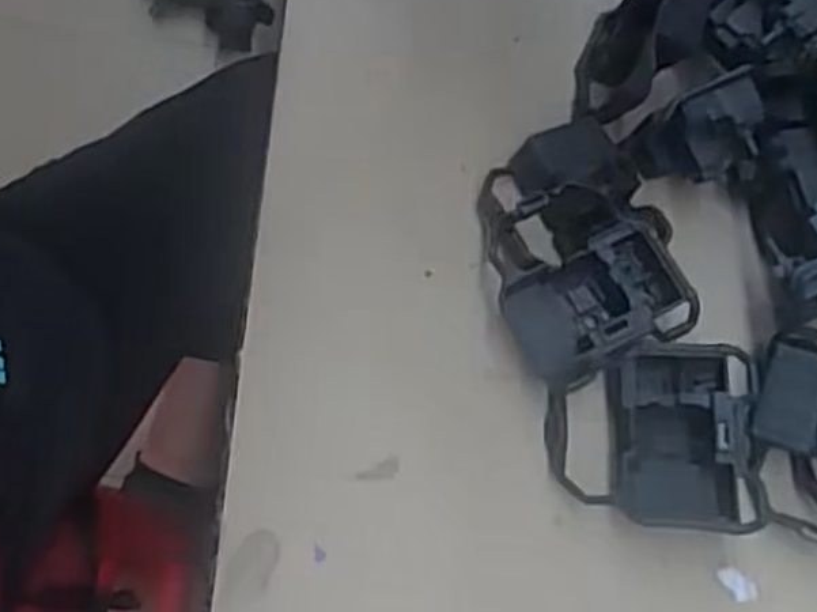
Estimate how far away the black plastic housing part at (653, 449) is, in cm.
37.5
